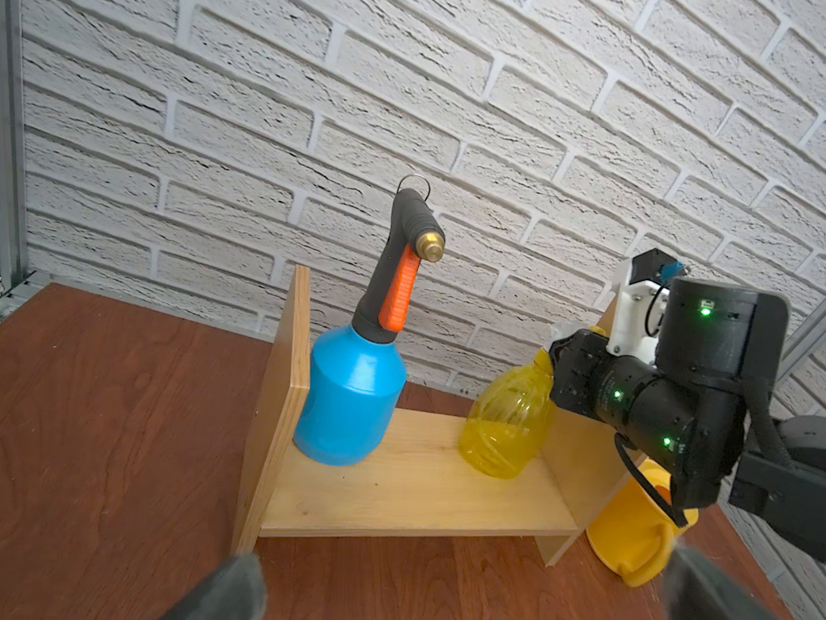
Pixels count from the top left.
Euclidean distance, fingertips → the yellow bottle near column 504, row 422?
about 36.2 cm
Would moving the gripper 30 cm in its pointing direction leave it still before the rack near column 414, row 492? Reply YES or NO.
NO
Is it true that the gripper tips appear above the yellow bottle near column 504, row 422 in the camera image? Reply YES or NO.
NO
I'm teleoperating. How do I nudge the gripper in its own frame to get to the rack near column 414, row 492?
5.1 cm left, then 24.6 cm down, then 25.1 cm forward
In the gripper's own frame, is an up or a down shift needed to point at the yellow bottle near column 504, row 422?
down
